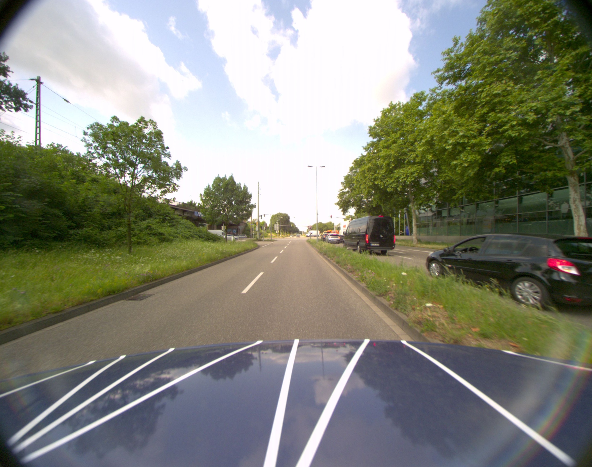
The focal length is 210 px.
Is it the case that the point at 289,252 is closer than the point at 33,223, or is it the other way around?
the point at 33,223

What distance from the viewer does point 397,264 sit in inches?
438

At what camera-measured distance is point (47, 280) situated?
20.5ft

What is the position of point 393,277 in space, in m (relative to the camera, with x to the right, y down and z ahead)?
(2.76, 1.19, 5.95)

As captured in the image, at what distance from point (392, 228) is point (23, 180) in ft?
57.1

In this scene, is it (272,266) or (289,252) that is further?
(289,252)

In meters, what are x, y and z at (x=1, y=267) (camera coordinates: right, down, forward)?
(-9.48, 1.01, 6.67)

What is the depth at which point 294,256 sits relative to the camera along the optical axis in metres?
15.0

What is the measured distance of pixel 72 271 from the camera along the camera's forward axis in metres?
7.24

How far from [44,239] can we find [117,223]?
225 inches

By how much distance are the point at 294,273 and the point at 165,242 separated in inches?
537

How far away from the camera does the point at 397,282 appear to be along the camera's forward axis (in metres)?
5.17

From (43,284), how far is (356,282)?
364 inches

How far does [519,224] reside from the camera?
7104cm

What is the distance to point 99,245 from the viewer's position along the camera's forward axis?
11766 millimetres

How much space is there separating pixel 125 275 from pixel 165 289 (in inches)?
59.6

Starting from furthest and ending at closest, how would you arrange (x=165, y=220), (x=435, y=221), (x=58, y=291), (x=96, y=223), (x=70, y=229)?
1. (x=435, y=221)
2. (x=165, y=220)
3. (x=96, y=223)
4. (x=70, y=229)
5. (x=58, y=291)

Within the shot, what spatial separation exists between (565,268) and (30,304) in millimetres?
10419

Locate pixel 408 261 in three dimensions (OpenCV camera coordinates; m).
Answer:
(6.73, 1.57, 12.63)

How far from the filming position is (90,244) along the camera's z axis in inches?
440

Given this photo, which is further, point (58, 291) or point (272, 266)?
point (272, 266)

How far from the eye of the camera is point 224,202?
28.3 metres

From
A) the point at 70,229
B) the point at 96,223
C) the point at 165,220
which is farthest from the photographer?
the point at 165,220
